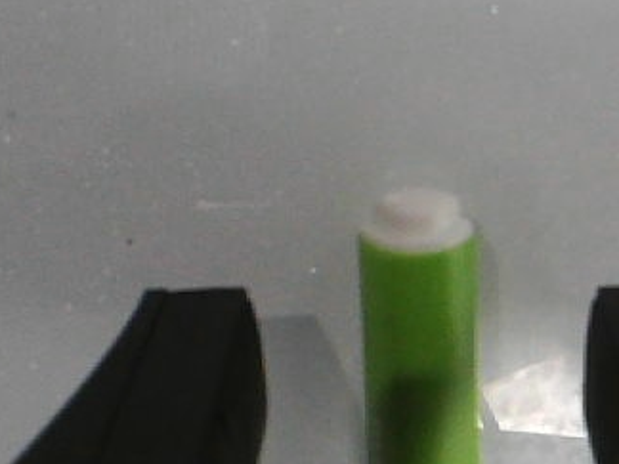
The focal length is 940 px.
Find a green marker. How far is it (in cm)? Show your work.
Position in the image: (417, 239)
Opposite edges: (366, 389), (477, 387)
Span in the image = √((477 − 366)² + (389 − 387)²) = 111 px
True span ≈ 1.5 cm
Distance from the camera = focal length × true span ÷ span in the image = 940 × 1.5 ÷ 111 = 12.7 cm
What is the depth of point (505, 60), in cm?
13.3
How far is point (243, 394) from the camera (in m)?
0.10
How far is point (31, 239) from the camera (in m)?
0.14
